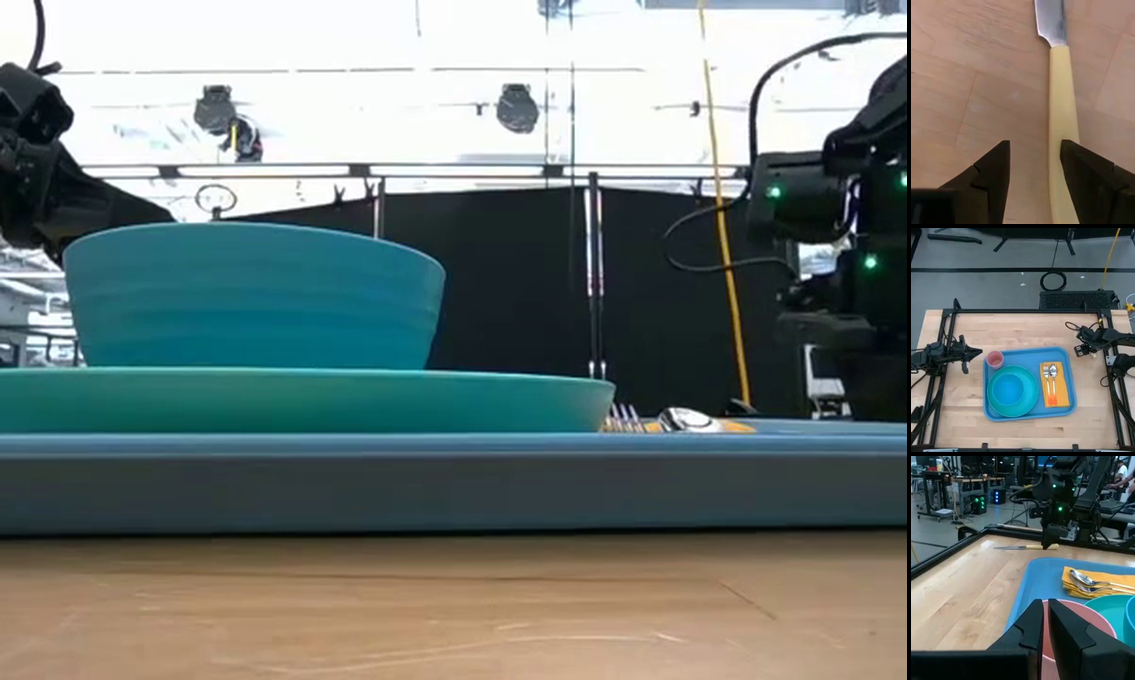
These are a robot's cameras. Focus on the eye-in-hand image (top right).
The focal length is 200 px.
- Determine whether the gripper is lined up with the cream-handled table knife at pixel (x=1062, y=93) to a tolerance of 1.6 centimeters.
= No.
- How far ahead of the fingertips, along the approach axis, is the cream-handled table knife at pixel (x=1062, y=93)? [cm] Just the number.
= 2.4
